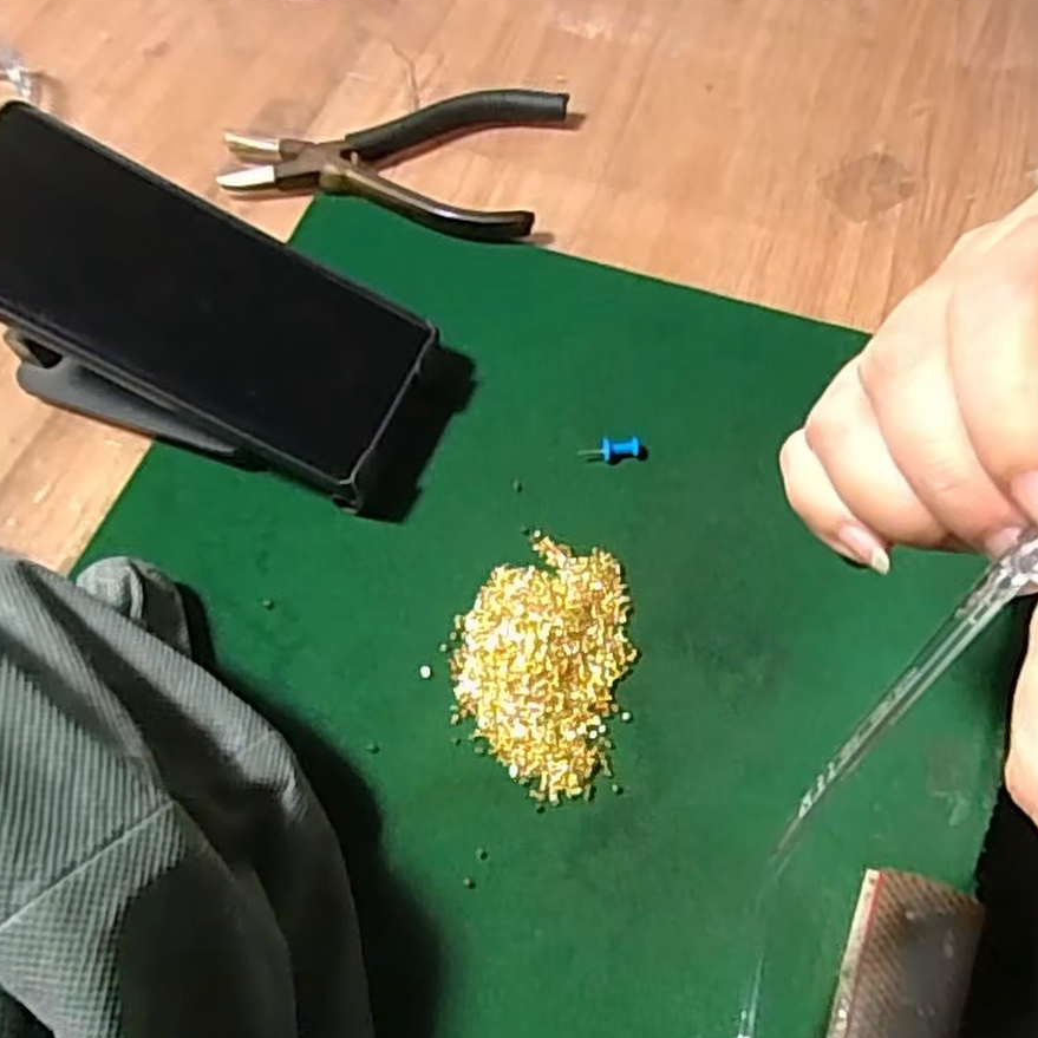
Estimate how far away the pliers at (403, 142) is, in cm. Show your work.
Opposite edges: (221, 190), (533, 214)
Actual size parallel to the image plane ≈ 13.8 cm
Size in pixels = √((533 − 221)² + (214 − 190)²) = 313 px
Focal length ≈ 920 px
Distance from the camera = focal length × actual size / size in pixels = 920 × 13.8 / 313 = 40.6 cm
